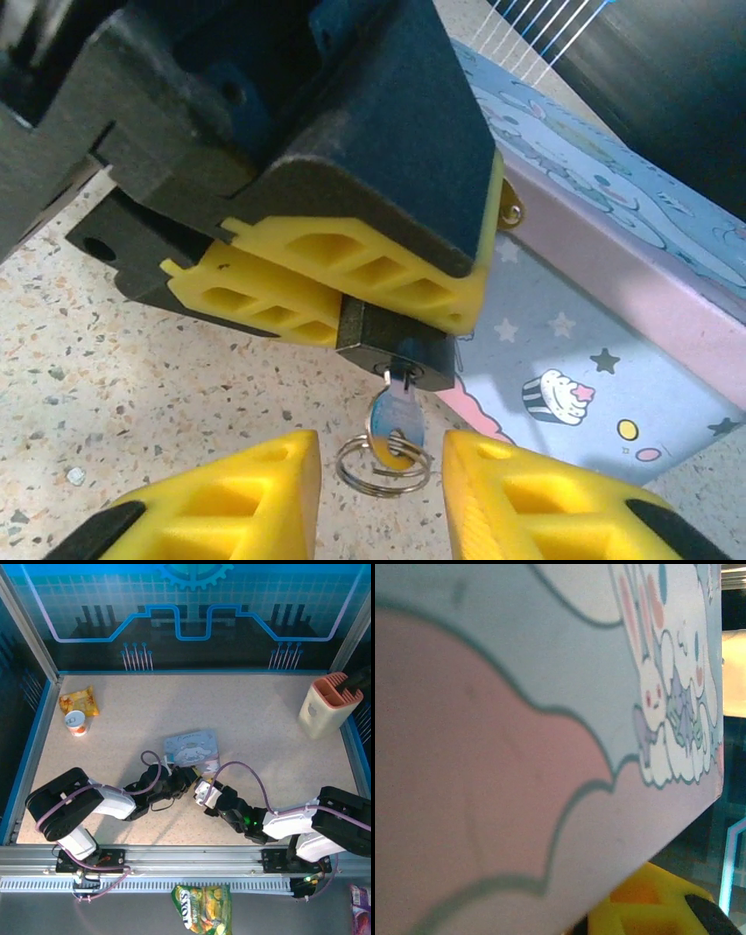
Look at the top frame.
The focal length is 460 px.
pointing line of jaws within 4 centimeters of the small dark metal padlock near (396, 350)
Yes.
Estimate the distance from the camera to the small dark metal padlock near (396, 350). [cm] Just the number.
9.2
Lateral offset, tool tip to the thin grey metal key near (394, 411)? [cm] Just the number. Count right as positive.
0.3
Estimate the camera's range to the thin grey metal key near (394, 411). [cm] Just the number.
9.5
How far vertically does the thin grey metal key near (394, 411) sit from the gripper's forward line, in the gripper's own frame? [cm] Just the number. Use signs: + is down.
-0.6
